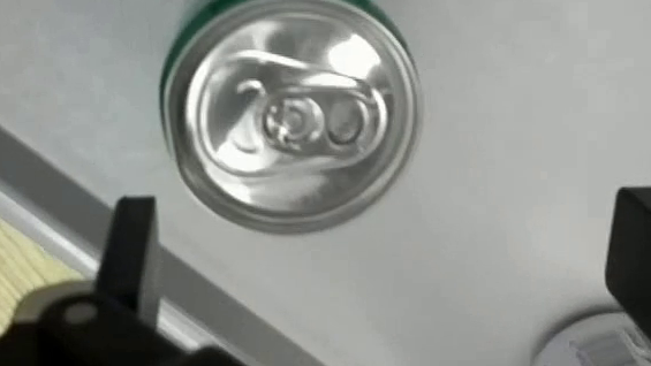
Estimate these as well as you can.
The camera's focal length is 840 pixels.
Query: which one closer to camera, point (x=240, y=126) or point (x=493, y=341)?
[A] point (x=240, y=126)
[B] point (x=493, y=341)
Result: [A]
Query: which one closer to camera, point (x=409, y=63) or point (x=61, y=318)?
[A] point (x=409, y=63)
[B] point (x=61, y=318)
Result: [B]
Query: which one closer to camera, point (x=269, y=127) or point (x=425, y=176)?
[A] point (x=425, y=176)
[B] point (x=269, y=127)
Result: [B]
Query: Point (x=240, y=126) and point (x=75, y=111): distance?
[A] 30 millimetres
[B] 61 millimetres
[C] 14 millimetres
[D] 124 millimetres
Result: [D]
